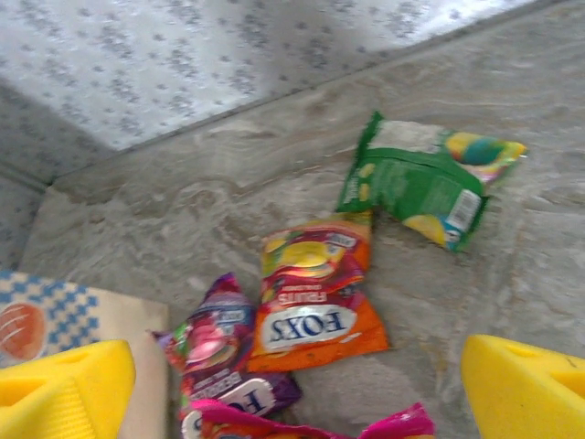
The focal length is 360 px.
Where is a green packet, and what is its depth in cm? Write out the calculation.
Pixel: (416, 178)
Edge pixels: (355, 153), (489, 197)
Apparent size = √((489 - 355)² + (197 - 153)²) = 141 px
Physical size ≈ 13.6 cm
Distance = focal length · physical size / apparent size = 360 · 13.6 / 141 = 34.7 cm
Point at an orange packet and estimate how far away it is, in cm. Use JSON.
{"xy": [311, 288], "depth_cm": 34.8}
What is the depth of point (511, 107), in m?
0.364
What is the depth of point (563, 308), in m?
0.280
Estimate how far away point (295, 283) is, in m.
0.351
